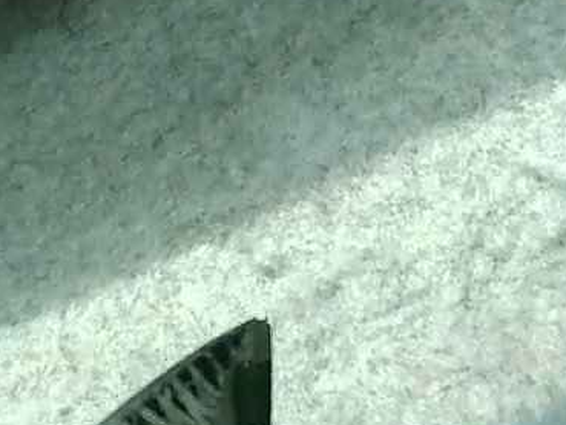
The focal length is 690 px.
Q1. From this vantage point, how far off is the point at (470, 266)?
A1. about 6.9 inches

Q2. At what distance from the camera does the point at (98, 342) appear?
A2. about 8.5 inches

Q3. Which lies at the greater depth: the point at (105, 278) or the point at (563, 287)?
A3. the point at (105, 278)

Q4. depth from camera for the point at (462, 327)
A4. about 6.7 inches

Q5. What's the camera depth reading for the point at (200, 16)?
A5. about 10.8 inches

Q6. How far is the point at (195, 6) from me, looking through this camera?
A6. about 10.9 inches

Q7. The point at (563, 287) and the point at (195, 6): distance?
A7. about 7.2 inches

